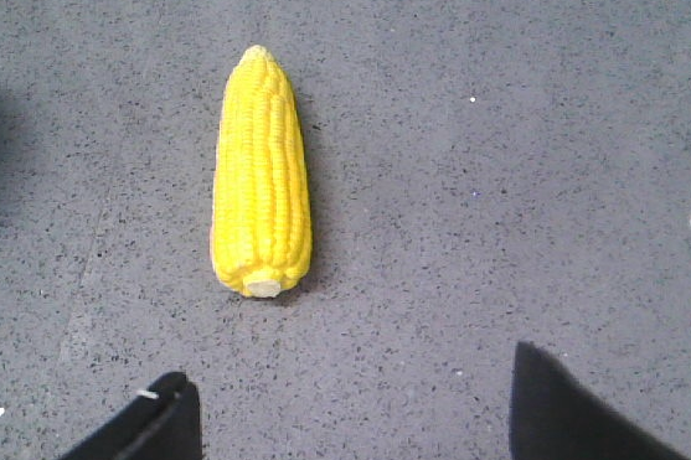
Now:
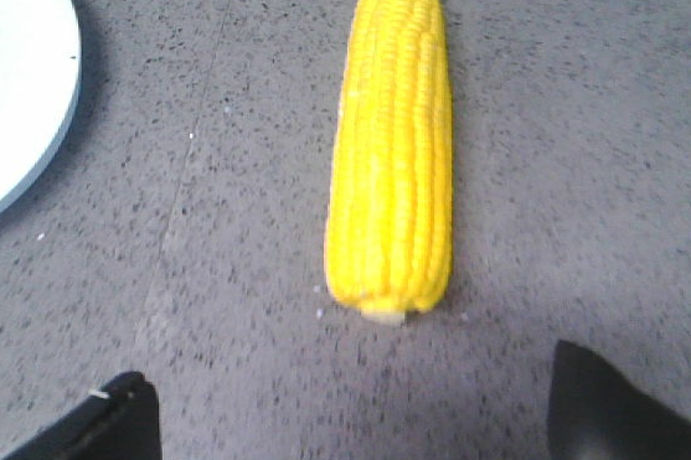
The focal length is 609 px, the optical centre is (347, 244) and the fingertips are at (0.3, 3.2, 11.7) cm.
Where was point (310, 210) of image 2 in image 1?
[205, 238]
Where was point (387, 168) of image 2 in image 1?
[251, 177]
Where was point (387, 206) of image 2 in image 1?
[252, 200]
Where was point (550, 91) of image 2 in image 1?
[385, 134]
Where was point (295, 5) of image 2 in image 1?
[185, 105]
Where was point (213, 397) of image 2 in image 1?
[129, 385]
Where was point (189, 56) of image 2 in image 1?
[101, 149]
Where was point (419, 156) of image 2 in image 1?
[276, 168]
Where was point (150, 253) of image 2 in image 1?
[71, 288]
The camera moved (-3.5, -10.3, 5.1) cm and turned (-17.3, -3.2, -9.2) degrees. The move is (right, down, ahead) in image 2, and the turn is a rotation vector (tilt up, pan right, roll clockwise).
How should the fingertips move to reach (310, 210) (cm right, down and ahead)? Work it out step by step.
Same point in image 1: (205, 238)
Lens distortion: small
Corrected for the turn = (205, 238) rotated by (17.3, 3.2, 9.2) degrees = (252, 28)
Disparity in y = 28 - 210 = -182 px
Pixels from centre = 28 - 244 = -216 px
Depth = (focal length * move down - pixels from centre * move ahead) / disparity = (609 * (-10.3) - (-216) * 5.1) / (-182) = (-6272.7 - (-1101.6)) / (-182) = -5171.1 / (-182) = 28.4 cm
Right of the camera = (x - centre x) * depth / focal length = (310 - 347) * 28.4 / 609 = -1.7 cm
Down from the camera = (y - centre y) * depth / focal length = (210 - 244) * 28.4 / 609 = -1.6 cm
From the fingertips = (right, down, depth) - fingertips = (-1.7, -1.6, 28.4) - (0.3, 3.2, 11.7) = (-2.0, -4.8, 16.7) cm
Would closing now pinch that exact spot? no
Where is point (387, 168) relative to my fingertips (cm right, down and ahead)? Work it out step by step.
Same point in image 1: (251, 177)
Lens distortion: small
Corrected for the turn = (251, 177) rotated by (17.3, 3.2, 9.2) degrees = (307, -33)
Disparity in y = -33 - 168 = -201 px
Pixels from centre = -33 - 244 = -277 px
Depth = (focal length * move down - pixels from centre * move ahead) / disparity = (609 * (-10.3) - (-277) * 5.1) / (-201) = (-6272.7 - (-1412.7)) / (-201) = -4860 / (-201) = 24.2 cm
Right of the camera = (x - centre x) * depth / focal length = (387 - 347) * 24.2 / 609 = 1.6 cm
Down from the camera = (y - centre y) * depth / focal length = (168 - 244) * 24.2 / 609 = -3.0 cm
From the fingertips = (right, down, depth) - fingertips = (1.6, -3.0, 24.2) - (0.3, 3.2, 11.7) = (1.3, -6.2, 12.5) cm
Would closing now pinch that exact spot? no
